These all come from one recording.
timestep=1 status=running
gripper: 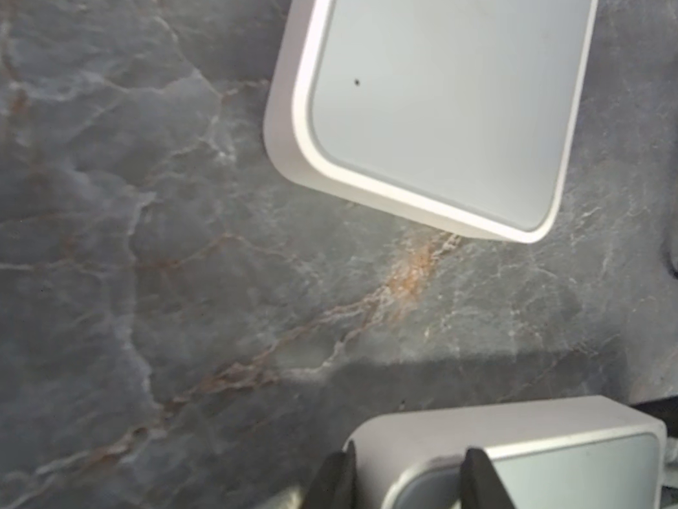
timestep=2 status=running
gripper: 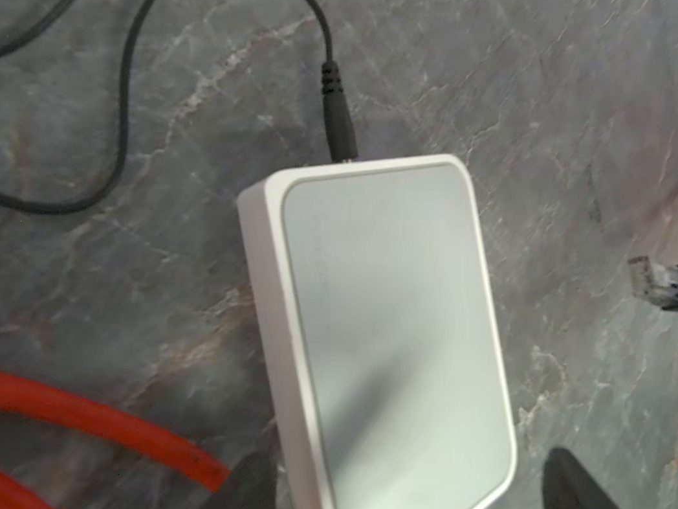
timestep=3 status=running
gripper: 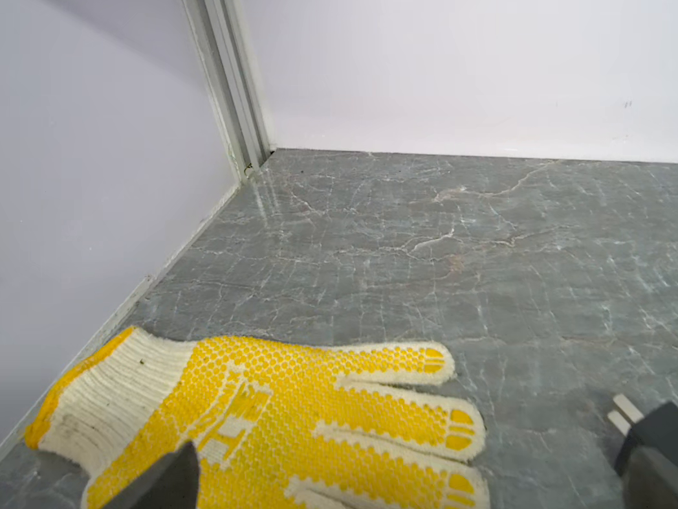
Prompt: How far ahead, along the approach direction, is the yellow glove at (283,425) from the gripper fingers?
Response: 10 centimetres

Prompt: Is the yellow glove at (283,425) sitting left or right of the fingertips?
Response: left

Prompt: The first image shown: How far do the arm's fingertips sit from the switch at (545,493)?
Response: 4 centimetres

